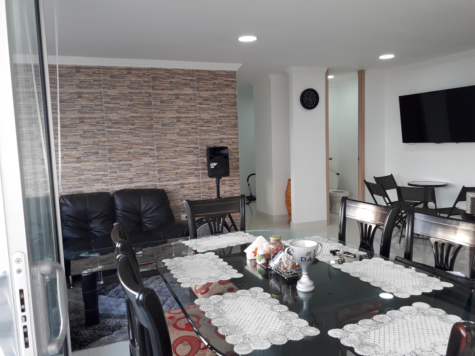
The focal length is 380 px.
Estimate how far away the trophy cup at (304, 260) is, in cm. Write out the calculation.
Opposite edges: (303, 239), (303, 291)
True span ≈ 23.2 cm
Span in pixels = 291 - 239 = 52 px
Distance from the camera = focal length × true span / span in pixels = 380 × 23.2 / 52 = 169.5 cm
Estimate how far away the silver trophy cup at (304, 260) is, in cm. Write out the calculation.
Opposite edges: (305, 239), (305, 291)
True span ≈ 23.3 cm
Span in pixels = 291 - 239 = 52 px
Distance from the camera = focal length × true span / span in pixels = 380 × 23.3 / 52 = 170.3 cm
